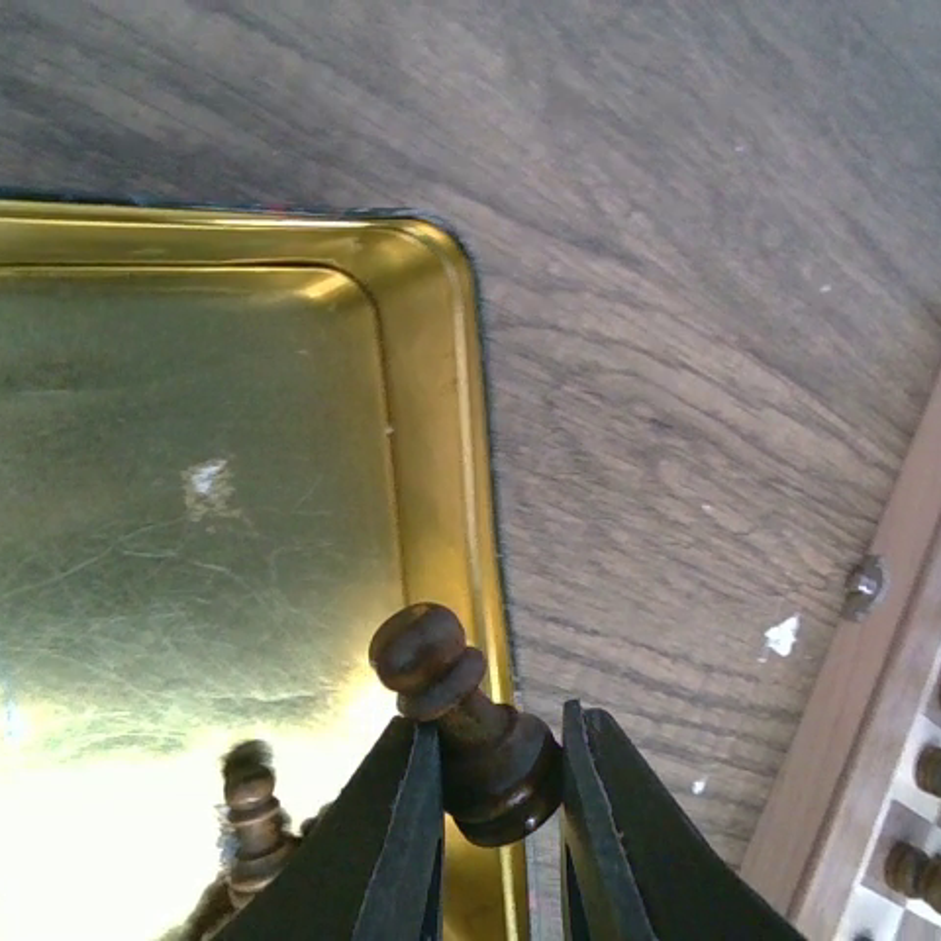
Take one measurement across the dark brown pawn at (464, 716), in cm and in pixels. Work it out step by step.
True size: about 3.0 cm
Endpoints: (399, 612), (534, 828)
Size in pixels = sqrt((534 - 399)^2 + (828 - 612)^2) = 255 px
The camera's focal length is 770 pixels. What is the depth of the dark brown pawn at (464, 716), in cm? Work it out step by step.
Distance from the camera = focal length * true size / size in pixels = 770 * 3.0 / 255 = 9.1 cm
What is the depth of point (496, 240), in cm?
20.5
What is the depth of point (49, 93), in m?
0.15
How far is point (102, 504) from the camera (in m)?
0.16
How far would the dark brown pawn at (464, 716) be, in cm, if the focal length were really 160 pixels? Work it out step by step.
Distance from the camera = focal length * true size / size in pixels = 160 * 3.0 / 255 = 1.9 cm
